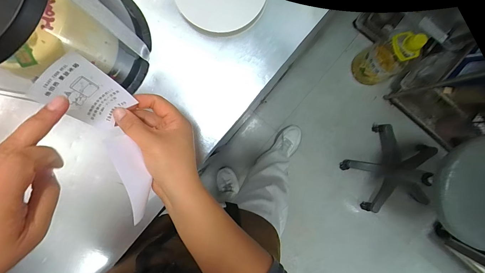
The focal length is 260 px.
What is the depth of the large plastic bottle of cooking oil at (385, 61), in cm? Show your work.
Endpoints: (353, 77), (426, 35)
Physical span ≈ 34.3 cm
Span in the image = sqrt((426 - 353)^2 + (77 - 35)^2) = 84 px
Distance from the camera = focal length * physical span / span in the image = 260 * 34.3 / 84 = 106.2 cm
